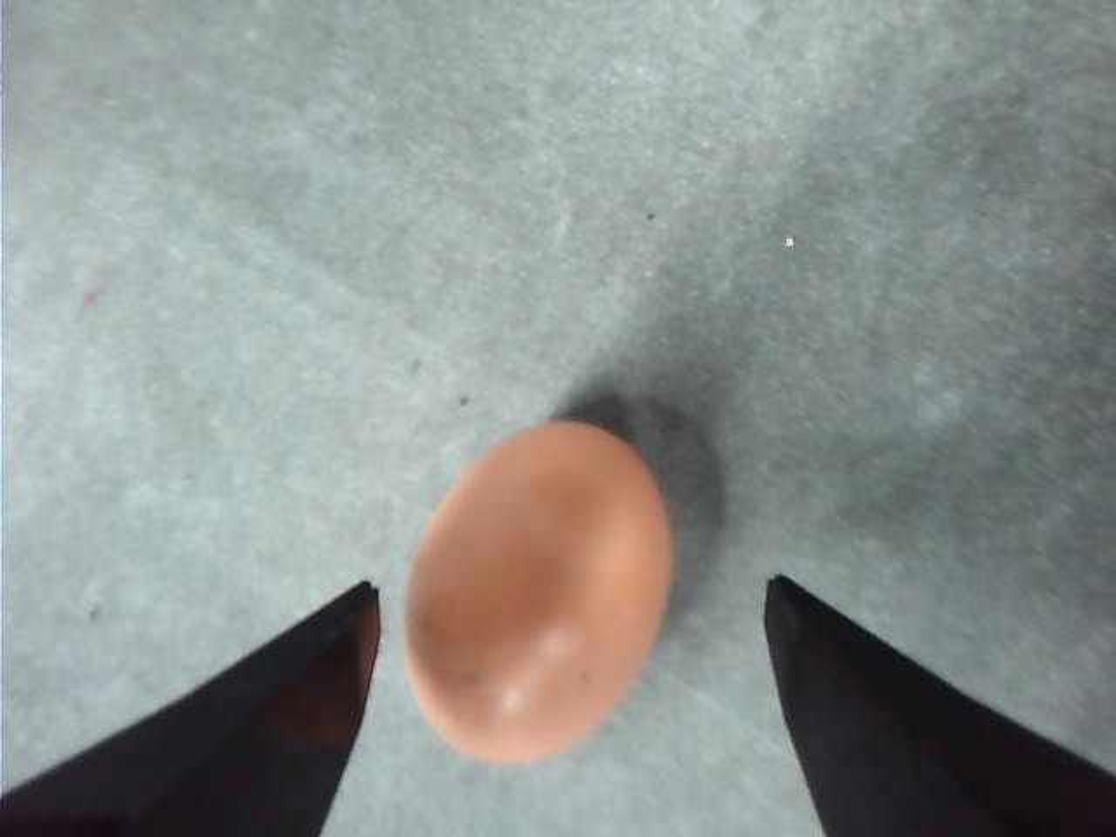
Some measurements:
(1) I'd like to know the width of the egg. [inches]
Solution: Somewhere near 1.6in.
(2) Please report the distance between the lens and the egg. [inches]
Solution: Its depth is about 4.6in.
